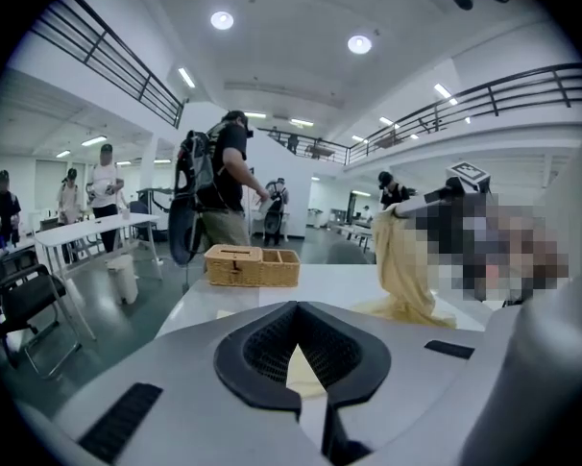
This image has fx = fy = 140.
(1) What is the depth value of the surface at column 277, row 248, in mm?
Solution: 3150 mm.
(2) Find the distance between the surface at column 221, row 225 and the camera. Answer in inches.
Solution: 35.0 in.
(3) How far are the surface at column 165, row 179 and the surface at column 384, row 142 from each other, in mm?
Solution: 7372 mm.
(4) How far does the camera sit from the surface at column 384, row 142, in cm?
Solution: 350.9 cm.
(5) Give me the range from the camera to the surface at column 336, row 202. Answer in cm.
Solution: 659.5 cm.
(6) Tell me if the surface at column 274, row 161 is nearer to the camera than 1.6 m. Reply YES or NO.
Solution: NO.
